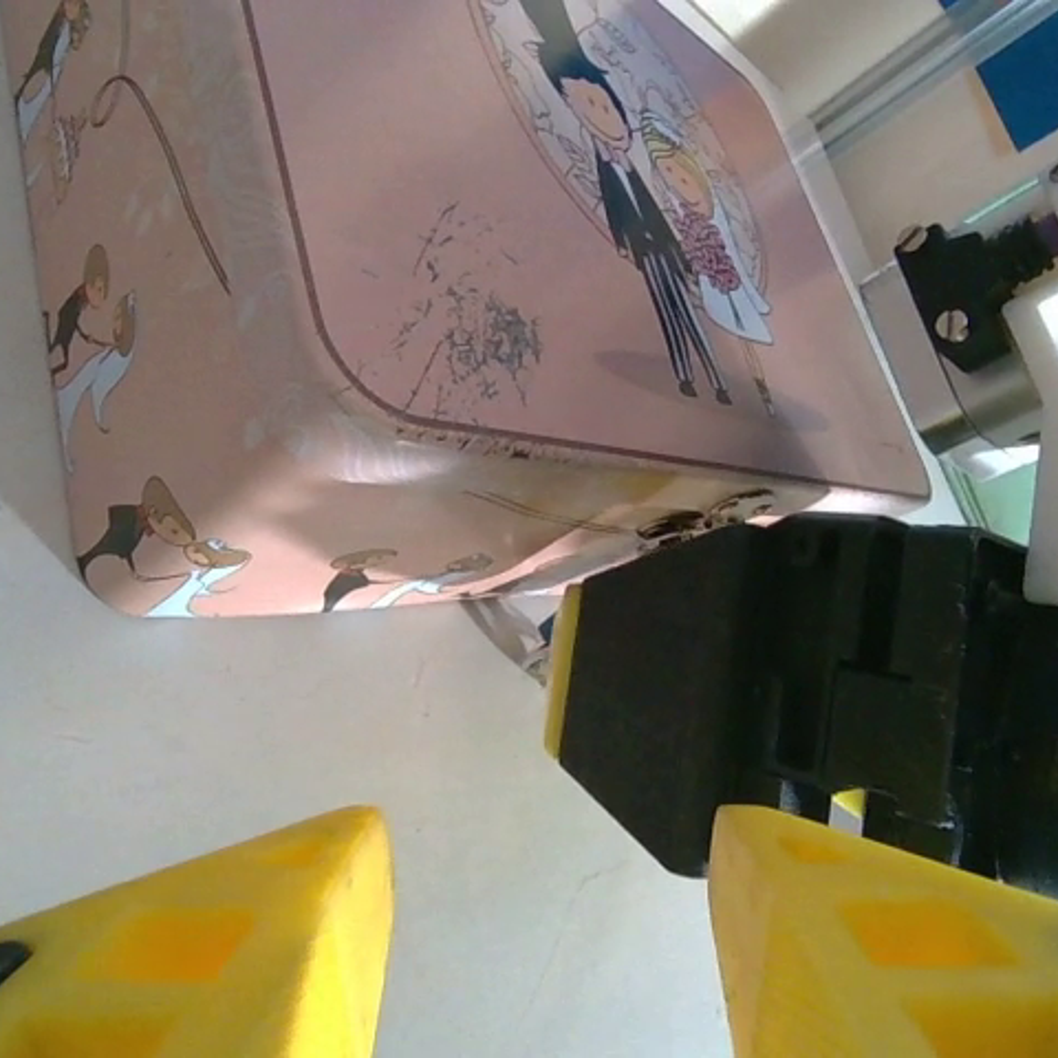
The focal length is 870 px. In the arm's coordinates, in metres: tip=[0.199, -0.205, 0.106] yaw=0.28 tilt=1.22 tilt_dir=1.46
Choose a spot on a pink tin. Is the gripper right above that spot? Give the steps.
Pink tin: pixel (492, 265)
Going straight down, the gripper lands at: (158, 950)
Gap right in the picture ≈ -0.009 m, ignoring height (the point only appears right of the landing spot because of the viewpoint)
Gap up in the picture ≈ 0.092 m
Picture right, in the arm's axes = (cos(yaw), sin(yaw)) = (cos(0.28), sin(0.28)) = (0.961, 0.276)
Picture up, in the arm's axes = (-sin(yaw), cos(yaw)) = (-0.276, 0.961)
Move = gap right × picture right + gap up × picture up = -0.009 × (0.961, 0.276) + 0.092 × (-0.276, 0.961) = (-0.034, 0.086) m
Target = tip + move = (0.199, -0.205) + (-0.034, 0.086) = (0.165, -0.119) m
Length of the move = √((-0.034)² + 0.086²) = 0.092 m
Lined up (within 0.02 m)? 0.092 ≥ 0.02, so no
